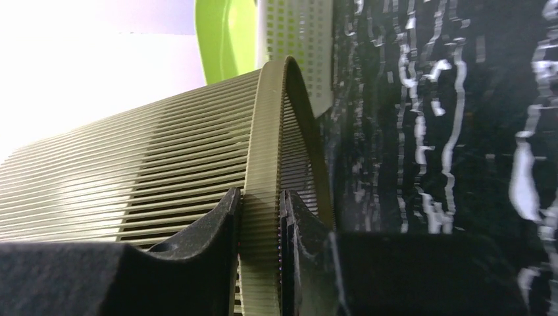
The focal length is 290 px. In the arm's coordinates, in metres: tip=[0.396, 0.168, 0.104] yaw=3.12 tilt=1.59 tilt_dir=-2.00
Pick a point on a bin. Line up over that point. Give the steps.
Bin: at (131, 185)
Going straight down, the gripper lands at: (432, 200)
Offset right in the image ≈ -0.019 m
Offset up in the image ≈ 0.031 m
Image right, in the arm's axes = (cos(yaw), sin(yaw)) = (cos(3.12), sin(3.12)) = (-1.000, 0.022)
Image up, in the arm's axes = (-sin(yaw), cos(yaw)) = (-0.022, -1.000)
Move = offset right * image right + offset up * image up = -0.019 * (-1.000, 0.022) + 0.031 * (-0.022, -1.000) = (0.018, -0.031) m
New position = tip + move = (0.396, 0.168) + (0.018, -0.031) = (0.414, 0.137) m
Distance to move = sqrt(0.018^2 + (-0.031)^2) = 0.036 m
Lined up before moving (within 0.02 m)? 0.036 >= 0.02, so no
